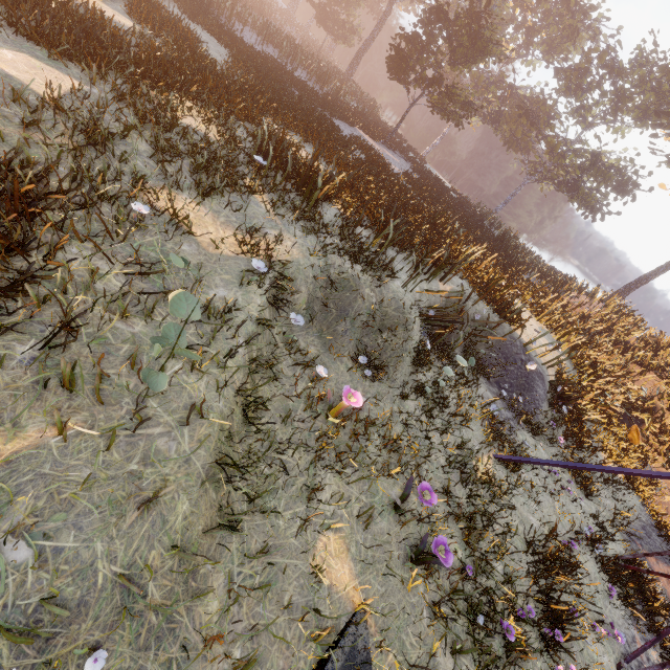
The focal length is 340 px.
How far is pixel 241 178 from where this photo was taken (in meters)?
6.84

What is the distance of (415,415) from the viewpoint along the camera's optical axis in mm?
7090

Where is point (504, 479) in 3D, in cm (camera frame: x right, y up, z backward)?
(349, -299, -691)

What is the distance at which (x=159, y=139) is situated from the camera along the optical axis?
5.85 m

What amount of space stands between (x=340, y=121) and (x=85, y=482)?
72.6 ft

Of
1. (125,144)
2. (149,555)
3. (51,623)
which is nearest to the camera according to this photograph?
(51,623)

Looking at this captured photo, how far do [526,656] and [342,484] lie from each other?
10.7ft

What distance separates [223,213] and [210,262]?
1517mm

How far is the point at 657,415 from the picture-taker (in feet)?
51.8

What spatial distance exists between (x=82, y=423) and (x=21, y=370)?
642 millimetres

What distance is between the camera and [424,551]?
5.01m

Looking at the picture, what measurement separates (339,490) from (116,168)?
216 inches

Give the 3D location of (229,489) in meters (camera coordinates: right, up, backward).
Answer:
(-1.23, -1.81, -3.92)

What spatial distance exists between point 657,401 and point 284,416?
1976cm

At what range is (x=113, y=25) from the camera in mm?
8680

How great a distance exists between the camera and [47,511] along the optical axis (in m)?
2.20

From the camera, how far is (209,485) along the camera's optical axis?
3.16 m

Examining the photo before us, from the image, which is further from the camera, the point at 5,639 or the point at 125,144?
the point at 125,144

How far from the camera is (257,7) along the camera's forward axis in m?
34.6

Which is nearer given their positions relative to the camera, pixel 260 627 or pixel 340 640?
pixel 260 627

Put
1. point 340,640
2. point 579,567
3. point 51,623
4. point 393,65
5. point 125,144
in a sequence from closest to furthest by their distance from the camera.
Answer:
point 51,623, point 340,640, point 125,144, point 579,567, point 393,65

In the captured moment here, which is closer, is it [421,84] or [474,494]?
[474,494]

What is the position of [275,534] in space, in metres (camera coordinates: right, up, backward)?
(-0.70, -2.37, -3.98)
